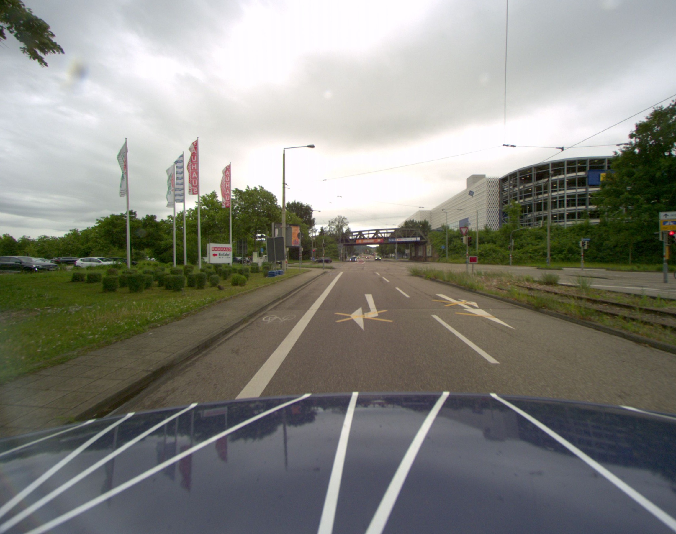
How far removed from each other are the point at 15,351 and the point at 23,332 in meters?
1.81

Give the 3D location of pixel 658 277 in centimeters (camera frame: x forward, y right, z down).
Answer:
(1976, 2561, 82)

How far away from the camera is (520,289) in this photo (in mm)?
12482

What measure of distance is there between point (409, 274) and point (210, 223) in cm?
4483

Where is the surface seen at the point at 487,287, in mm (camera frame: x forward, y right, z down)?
(12684, 7324, 991)

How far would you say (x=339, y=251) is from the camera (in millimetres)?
78021

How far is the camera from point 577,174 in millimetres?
69728

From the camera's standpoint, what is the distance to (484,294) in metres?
10.8

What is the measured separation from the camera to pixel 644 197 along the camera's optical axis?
106 ft

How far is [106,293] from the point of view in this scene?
11221 millimetres

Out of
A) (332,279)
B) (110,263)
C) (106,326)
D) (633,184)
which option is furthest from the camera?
(633,184)

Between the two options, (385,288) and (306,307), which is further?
(385,288)

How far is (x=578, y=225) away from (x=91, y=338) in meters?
62.0

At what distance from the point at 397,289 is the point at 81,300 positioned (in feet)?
40.4

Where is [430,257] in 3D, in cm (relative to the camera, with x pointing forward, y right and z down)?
(6159, 2181, -218)

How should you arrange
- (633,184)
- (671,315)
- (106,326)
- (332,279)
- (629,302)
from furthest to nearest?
(633,184) > (332,279) > (629,302) > (671,315) > (106,326)

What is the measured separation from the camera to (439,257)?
179 ft

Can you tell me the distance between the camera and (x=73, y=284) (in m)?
14.1

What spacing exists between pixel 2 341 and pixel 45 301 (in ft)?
20.4

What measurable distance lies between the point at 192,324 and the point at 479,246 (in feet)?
169

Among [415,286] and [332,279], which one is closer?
[415,286]

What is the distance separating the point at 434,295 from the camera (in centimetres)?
1079
